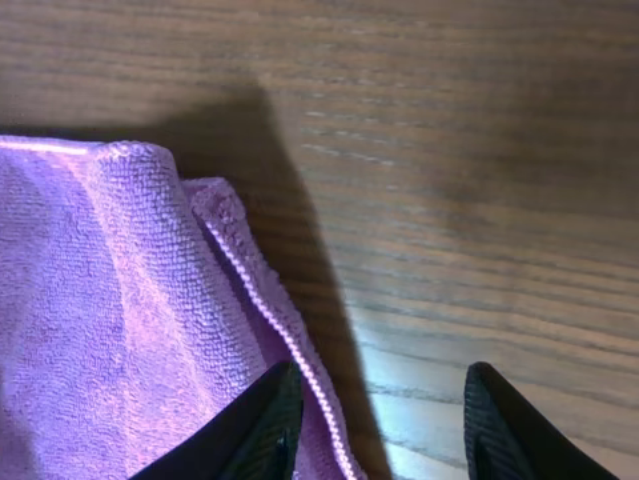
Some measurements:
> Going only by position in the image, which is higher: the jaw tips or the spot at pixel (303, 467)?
The jaw tips
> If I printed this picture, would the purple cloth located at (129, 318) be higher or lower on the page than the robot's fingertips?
Higher
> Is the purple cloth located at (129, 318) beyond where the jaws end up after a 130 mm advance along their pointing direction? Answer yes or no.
No
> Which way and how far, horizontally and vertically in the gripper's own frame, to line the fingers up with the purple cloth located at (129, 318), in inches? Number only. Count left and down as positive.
4.1, 1.3
